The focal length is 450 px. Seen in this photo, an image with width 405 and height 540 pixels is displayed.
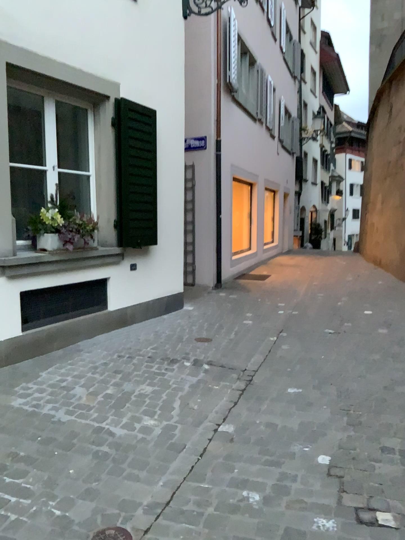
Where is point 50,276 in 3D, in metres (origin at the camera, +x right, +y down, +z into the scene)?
(-1.34, 0.11, 3.97)

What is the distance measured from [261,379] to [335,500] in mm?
1440

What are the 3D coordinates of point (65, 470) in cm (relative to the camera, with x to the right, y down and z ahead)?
(-68, 103, 223)

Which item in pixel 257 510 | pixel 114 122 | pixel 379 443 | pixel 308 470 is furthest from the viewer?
pixel 114 122

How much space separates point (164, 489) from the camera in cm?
213

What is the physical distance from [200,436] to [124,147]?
123 inches

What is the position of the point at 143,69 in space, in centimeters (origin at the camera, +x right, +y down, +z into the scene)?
(-64, -212, 489)

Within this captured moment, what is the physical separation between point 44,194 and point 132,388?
6.36 ft

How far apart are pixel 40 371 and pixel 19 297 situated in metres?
0.68

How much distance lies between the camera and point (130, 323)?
4801 millimetres

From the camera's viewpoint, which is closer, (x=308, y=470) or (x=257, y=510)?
(x=257, y=510)

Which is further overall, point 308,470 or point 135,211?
point 135,211

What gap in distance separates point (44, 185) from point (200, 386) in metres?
2.23

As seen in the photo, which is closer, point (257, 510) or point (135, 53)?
point (257, 510)

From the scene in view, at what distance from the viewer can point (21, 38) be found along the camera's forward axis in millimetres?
3549

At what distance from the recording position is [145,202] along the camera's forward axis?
4992 millimetres

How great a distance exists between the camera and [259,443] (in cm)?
253

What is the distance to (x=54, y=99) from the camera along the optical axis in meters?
4.14

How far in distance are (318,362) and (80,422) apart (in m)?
2.00

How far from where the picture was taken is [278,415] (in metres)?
2.85

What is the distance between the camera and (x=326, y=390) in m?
3.19

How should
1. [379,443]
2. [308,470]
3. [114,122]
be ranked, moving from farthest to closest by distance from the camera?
[114,122]
[379,443]
[308,470]

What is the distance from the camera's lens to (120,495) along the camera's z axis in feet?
6.81
